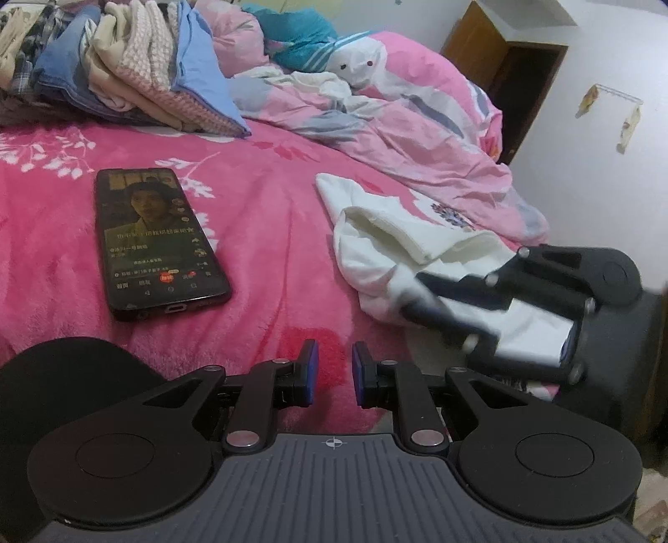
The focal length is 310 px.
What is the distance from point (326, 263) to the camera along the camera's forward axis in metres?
0.251

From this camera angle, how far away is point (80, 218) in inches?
6.09

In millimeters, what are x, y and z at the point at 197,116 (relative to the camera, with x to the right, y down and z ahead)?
(-203, -237, 390)

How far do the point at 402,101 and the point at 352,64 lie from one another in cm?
20.0

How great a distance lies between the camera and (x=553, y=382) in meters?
0.109

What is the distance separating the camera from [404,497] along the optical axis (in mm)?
44

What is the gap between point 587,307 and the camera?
0.375 feet

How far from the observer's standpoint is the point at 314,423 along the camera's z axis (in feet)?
0.521

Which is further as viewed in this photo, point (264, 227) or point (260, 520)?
point (264, 227)

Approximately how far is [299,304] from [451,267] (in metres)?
0.180

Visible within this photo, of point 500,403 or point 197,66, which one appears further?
point 197,66

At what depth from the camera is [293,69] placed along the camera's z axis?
2.805ft

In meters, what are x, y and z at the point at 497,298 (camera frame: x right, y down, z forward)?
(0.088, 0.012, 0.155)

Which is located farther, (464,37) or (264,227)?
(464,37)

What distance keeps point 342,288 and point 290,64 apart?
93.7 centimetres

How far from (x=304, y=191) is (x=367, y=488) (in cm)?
35.5

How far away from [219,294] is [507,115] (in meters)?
2.852

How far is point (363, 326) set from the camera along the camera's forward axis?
212 mm

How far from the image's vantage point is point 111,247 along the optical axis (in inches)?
5.95

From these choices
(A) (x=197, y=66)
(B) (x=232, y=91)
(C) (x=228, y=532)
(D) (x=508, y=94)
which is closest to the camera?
(C) (x=228, y=532)

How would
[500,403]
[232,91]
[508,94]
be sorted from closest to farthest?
1. [500,403]
2. [232,91]
3. [508,94]

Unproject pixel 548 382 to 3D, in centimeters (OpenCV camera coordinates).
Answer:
(9.6, 4.8, 11.1)

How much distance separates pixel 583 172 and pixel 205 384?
216.5 cm
